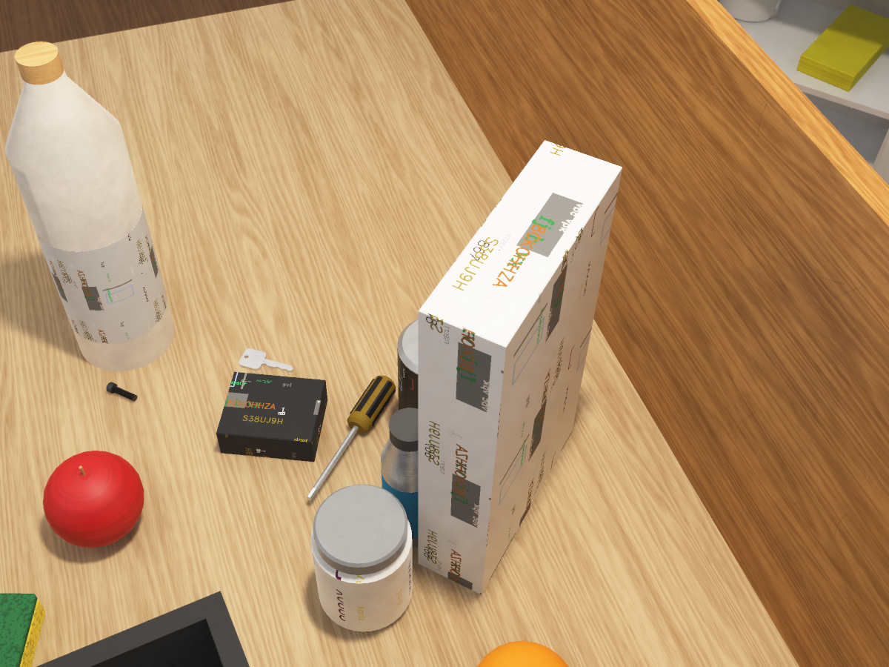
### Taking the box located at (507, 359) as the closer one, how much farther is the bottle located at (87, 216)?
approximately 0.211 m

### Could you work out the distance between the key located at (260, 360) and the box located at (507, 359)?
approximately 0.416 m

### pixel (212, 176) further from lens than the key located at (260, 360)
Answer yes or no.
yes

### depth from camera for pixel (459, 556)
approximately 0.803 m

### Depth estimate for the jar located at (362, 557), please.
approximately 0.735 m

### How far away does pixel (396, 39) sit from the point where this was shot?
approximately 1.313 m

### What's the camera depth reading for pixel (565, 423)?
approximately 0.885 m

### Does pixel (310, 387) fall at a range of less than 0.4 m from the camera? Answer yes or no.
no

